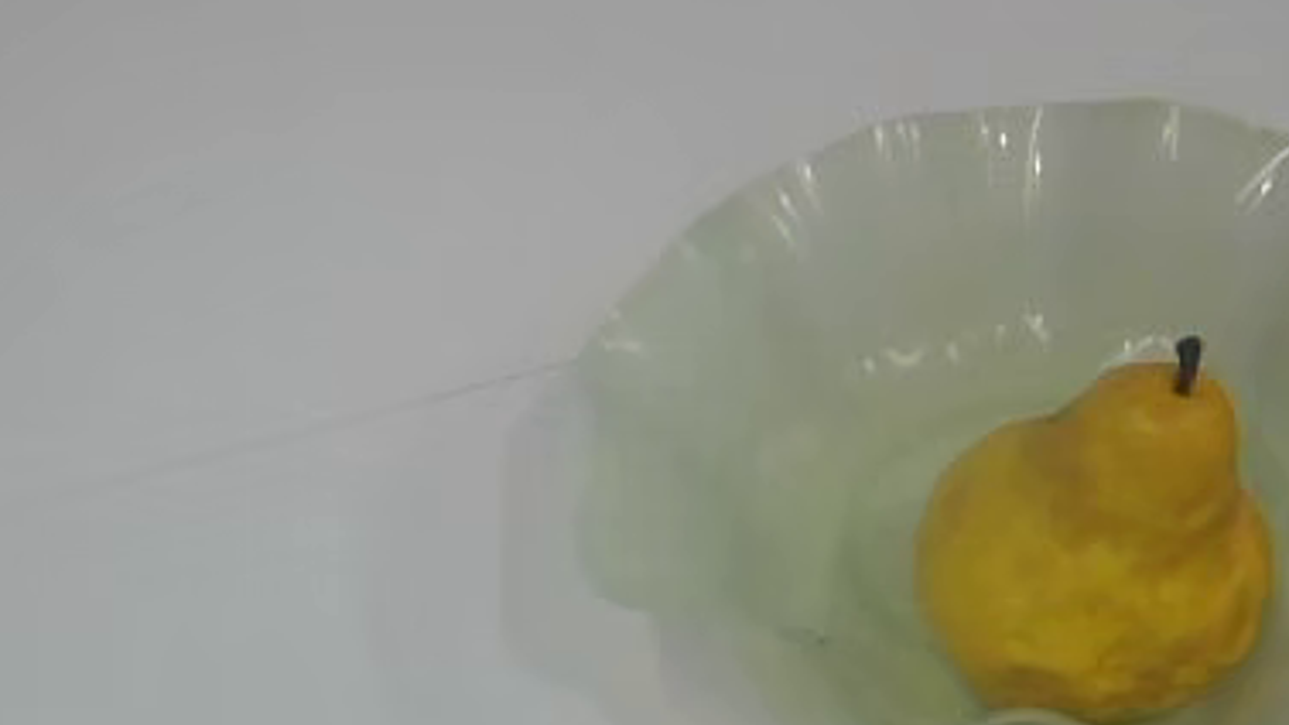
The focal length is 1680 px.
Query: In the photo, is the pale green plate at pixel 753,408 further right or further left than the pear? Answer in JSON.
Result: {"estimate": "left"}
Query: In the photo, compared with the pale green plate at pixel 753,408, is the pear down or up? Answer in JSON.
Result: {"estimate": "down"}
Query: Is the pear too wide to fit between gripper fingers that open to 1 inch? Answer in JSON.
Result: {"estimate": true}
